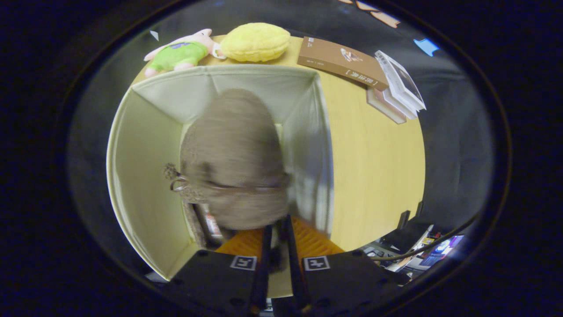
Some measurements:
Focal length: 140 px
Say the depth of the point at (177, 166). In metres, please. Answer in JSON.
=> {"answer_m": 0.204}
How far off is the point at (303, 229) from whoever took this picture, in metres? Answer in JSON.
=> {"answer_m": 0.113}
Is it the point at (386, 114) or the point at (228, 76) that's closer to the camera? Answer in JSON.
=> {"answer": "point at (228, 76)"}
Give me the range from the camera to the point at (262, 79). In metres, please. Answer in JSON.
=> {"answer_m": 0.114}
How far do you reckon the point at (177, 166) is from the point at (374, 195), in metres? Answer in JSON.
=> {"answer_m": 0.445}
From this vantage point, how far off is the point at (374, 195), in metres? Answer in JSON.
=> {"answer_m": 0.312}
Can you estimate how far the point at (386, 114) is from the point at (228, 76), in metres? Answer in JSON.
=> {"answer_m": 0.455}
